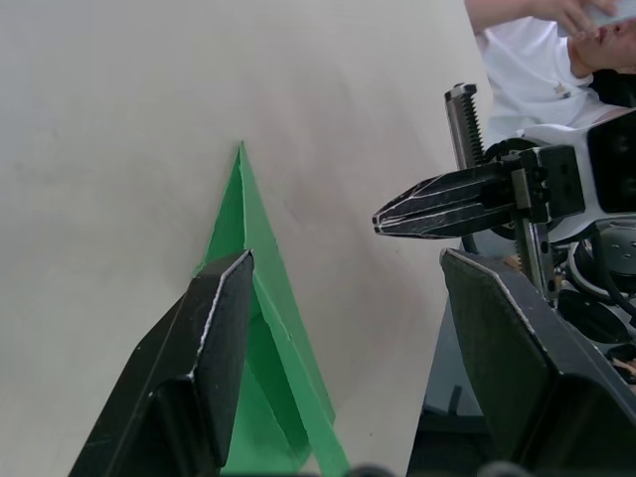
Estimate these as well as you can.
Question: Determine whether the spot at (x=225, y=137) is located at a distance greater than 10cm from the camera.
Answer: Yes

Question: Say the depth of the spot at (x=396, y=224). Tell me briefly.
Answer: Roughly 16.8cm.

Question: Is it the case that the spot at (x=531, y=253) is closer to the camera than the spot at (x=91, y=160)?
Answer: No

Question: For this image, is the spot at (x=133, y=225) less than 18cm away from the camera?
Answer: Yes

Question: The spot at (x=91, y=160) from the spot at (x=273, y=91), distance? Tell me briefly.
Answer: Roughly 10.5cm.

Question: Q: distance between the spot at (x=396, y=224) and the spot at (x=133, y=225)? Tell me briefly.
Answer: 10.3cm or so.

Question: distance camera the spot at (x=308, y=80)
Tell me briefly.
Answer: 23.3cm from the camera.

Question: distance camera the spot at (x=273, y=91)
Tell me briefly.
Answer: The spot at (x=273, y=91) sits about 20.7cm away.

